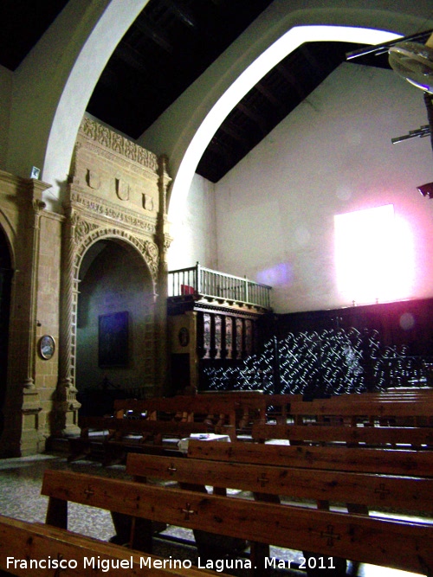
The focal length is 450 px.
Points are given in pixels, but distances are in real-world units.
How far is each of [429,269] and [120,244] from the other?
8.95 m

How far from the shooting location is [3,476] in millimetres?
5918

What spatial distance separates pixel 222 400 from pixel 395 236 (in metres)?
10.2

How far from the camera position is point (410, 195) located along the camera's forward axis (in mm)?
13945

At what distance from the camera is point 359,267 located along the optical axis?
14570 mm

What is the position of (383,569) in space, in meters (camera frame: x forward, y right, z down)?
(2.68, 0.99, 1.67)

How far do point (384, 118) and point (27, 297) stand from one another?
12.3 m

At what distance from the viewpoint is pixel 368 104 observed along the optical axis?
49.3 feet

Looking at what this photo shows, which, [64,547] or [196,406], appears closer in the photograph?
[64,547]

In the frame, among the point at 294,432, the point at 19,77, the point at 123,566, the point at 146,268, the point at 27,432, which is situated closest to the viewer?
the point at 123,566

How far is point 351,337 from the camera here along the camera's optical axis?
13.7 metres

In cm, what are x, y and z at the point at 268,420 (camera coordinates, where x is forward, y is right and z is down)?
(909, 105, 267)

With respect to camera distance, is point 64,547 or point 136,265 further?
point 136,265

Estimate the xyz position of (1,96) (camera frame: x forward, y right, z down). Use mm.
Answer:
(10031, -4776, -4266)

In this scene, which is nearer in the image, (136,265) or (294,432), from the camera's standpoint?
(294,432)

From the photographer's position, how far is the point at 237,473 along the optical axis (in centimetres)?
233

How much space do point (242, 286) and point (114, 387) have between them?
522 cm

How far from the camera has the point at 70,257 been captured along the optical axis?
955 centimetres

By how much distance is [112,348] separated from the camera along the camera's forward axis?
42.3ft

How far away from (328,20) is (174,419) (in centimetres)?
995

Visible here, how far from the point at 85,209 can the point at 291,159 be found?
899 cm

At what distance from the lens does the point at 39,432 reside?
27.6 feet

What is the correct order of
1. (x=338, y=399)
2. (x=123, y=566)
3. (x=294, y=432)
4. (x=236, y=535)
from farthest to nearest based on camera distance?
(x=338, y=399), (x=294, y=432), (x=236, y=535), (x=123, y=566)
